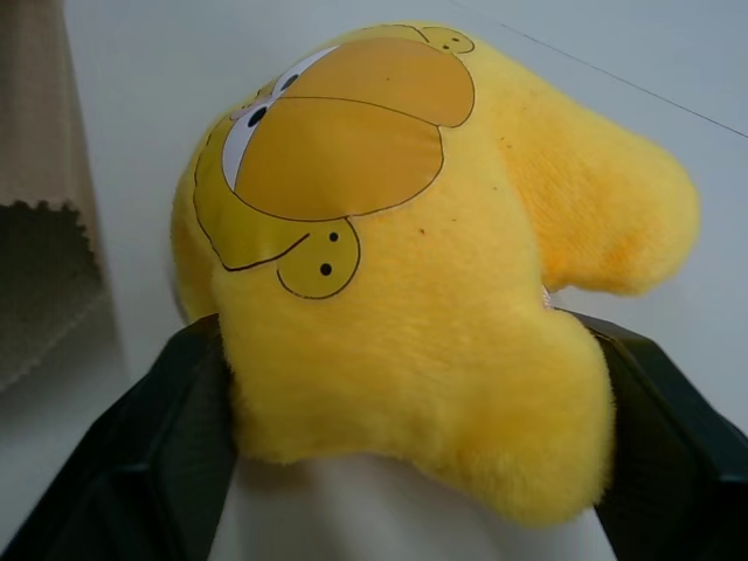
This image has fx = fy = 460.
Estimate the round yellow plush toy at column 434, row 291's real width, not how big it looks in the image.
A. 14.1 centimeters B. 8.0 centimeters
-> B
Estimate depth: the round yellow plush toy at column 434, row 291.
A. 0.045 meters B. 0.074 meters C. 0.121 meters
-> B
